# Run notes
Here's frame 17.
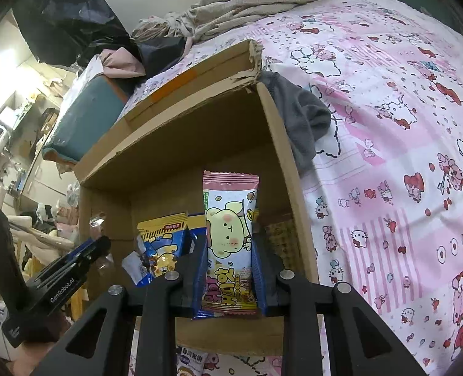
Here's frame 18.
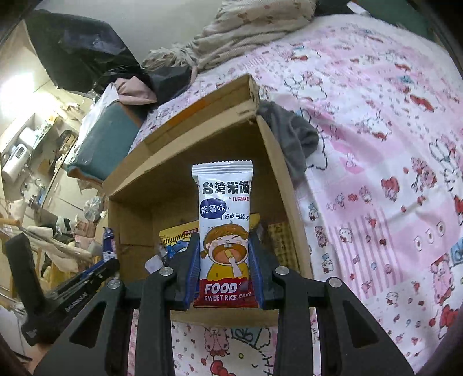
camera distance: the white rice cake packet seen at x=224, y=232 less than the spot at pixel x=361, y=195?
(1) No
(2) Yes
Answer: 2
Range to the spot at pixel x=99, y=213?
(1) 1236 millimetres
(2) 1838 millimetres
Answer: 2
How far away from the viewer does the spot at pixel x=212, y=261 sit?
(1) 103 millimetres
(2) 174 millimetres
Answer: 1
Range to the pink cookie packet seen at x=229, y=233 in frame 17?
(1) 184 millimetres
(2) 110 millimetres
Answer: 2
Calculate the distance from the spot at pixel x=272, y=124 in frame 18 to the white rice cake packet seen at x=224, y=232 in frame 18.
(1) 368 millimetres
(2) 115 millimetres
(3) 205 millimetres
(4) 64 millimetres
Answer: 3
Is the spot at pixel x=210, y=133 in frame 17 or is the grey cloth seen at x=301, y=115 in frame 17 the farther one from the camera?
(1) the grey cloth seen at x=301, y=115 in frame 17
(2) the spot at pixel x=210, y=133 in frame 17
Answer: 1
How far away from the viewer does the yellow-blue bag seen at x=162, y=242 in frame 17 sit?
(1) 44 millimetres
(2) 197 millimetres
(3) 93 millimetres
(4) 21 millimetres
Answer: 2
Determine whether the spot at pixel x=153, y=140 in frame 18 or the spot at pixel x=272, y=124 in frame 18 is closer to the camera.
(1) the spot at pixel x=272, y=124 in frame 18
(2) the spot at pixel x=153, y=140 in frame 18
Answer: 1
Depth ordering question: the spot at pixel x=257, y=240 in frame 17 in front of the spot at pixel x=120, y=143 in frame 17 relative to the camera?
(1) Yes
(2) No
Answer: 1
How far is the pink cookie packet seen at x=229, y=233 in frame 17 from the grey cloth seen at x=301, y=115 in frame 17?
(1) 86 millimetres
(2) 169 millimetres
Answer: 2
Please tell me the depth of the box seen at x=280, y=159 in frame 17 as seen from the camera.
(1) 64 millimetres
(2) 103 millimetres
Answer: 2
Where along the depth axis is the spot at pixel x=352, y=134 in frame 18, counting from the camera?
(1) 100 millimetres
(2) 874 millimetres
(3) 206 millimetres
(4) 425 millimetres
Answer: 3
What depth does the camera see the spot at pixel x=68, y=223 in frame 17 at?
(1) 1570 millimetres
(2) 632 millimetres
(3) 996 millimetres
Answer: 1
